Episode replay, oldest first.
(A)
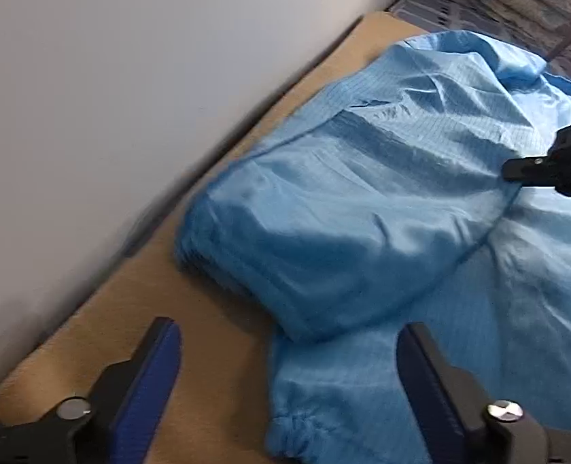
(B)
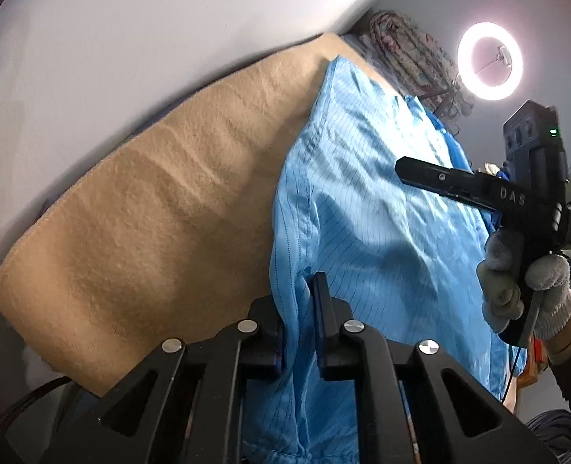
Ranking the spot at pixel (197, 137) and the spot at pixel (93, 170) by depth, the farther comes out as the spot at pixel (197, 137).
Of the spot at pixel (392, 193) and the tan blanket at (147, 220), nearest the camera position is the tan blanket at (147, 220).
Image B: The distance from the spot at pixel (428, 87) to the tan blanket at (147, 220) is 1353 millimeters.
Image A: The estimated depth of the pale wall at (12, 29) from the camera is 102 millimeters.
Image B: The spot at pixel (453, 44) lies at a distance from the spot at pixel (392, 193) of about 1173 millimeters.
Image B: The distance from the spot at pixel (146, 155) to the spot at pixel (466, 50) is 793 millimeters.
